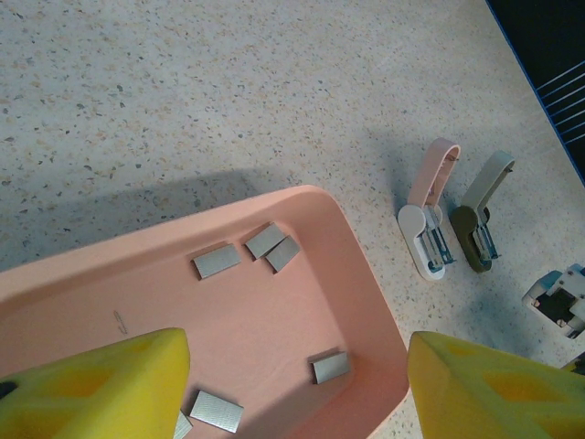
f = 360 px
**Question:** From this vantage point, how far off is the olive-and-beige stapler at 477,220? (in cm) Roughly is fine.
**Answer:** Approx. 33 cm

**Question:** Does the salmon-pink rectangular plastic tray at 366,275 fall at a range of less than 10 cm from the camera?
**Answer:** No

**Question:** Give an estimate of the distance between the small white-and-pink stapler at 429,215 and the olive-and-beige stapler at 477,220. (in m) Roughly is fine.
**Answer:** Approx. 0.07 m

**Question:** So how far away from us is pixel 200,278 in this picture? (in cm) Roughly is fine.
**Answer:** Approx. 20 cm

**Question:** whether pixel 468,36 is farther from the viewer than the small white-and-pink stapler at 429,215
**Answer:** Yes

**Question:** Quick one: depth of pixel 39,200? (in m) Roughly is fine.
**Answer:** Approx. 0.17 m

